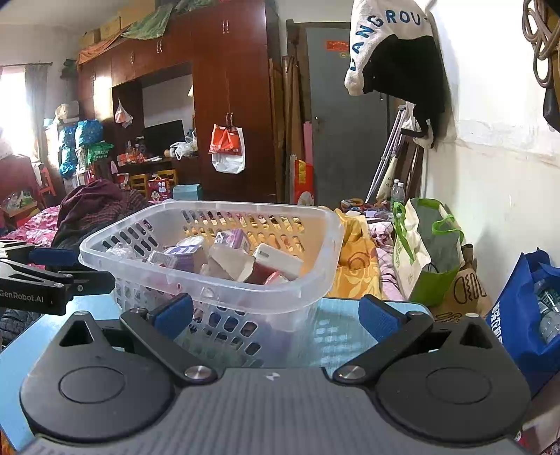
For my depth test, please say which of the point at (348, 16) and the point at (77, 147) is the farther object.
The point at (77, 147)

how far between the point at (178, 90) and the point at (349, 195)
~7.6 feet

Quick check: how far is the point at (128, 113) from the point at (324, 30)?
~8.0 feet

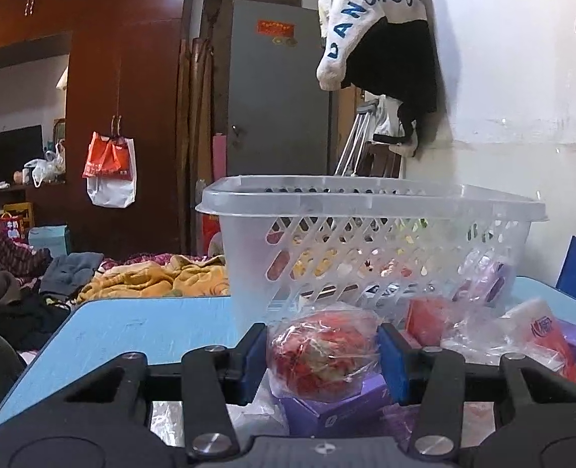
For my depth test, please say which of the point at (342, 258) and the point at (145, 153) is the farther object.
The point at (145, 153)

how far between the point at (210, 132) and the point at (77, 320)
~8.0 feet

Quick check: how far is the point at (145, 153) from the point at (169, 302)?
~6.7 feet

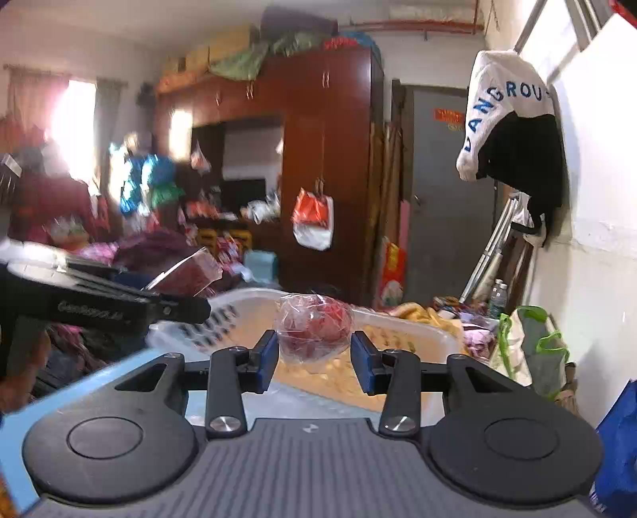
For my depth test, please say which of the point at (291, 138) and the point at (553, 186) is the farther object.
The point at (291, 138)

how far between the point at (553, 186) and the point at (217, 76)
~10.1 feet

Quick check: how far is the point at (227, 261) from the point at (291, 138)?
~4.0 feet

